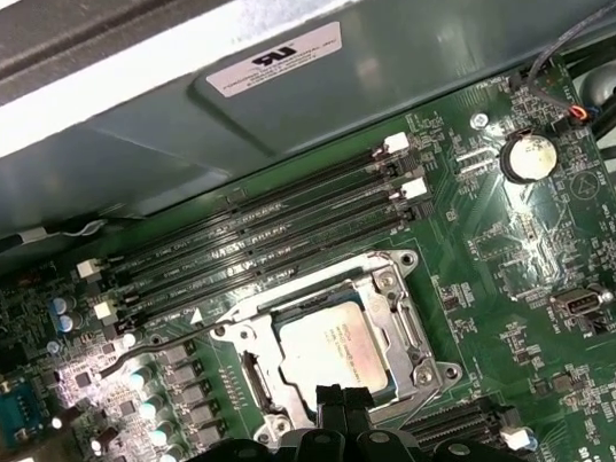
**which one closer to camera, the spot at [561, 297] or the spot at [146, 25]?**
The spot at [146, 25].

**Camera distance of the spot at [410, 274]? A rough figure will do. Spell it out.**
Twenty-one centimetres.

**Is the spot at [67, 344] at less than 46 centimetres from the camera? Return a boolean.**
True

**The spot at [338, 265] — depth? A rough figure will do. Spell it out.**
Twenty-one centimetres.

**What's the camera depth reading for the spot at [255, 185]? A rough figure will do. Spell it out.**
Twenty-one centimetres.

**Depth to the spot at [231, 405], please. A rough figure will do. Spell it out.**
Twenty-two centimetres.

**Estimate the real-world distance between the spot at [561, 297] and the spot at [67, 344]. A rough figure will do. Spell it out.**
Twenty-four centimetres.

